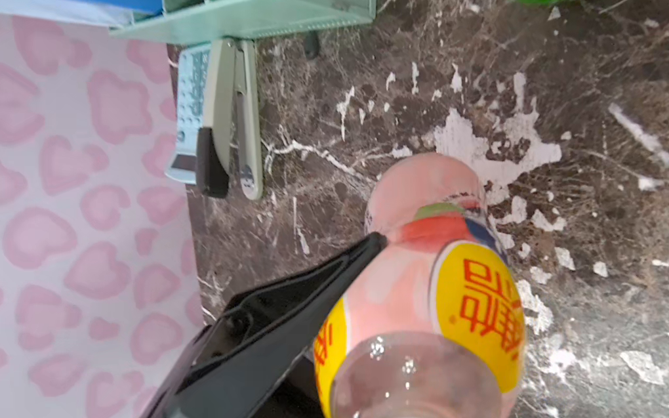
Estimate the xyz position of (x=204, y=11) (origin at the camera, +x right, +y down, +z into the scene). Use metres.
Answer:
(-0.092, -0.137, 0.360)

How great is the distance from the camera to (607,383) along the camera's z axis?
0.228 metres

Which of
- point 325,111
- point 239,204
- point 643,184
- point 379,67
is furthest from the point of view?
point 239,204

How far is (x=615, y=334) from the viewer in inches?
8.75

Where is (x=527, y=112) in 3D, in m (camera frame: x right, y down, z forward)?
(0.116, -0.054, 0.251)

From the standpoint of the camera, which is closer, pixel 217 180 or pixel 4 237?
pixel 217 180

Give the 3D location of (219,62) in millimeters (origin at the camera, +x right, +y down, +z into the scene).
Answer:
(-107, -132, 467)

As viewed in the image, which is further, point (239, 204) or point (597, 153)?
point (239, 204)

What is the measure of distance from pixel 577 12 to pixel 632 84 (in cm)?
4.8

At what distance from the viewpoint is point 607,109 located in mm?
215

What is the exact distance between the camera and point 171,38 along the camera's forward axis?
1.715ft

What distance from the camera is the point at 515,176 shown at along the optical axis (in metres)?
0.261

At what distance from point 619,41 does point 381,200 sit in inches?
5.85

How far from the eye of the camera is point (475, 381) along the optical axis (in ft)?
0.346

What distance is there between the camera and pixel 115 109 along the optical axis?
0.667 meters

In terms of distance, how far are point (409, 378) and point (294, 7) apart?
0.909 ft

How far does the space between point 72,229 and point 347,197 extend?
430 millimetres

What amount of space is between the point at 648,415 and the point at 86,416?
69.3 centimetres

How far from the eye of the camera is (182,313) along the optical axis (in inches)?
28.67

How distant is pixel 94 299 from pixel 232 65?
1.254ft

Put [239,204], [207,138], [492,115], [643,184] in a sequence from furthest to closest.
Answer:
[239,204]
[207,138]
[492,115]
[643,184]

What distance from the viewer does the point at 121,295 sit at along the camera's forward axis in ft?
2.224

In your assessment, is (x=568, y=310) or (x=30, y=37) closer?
(x=568, y=310)
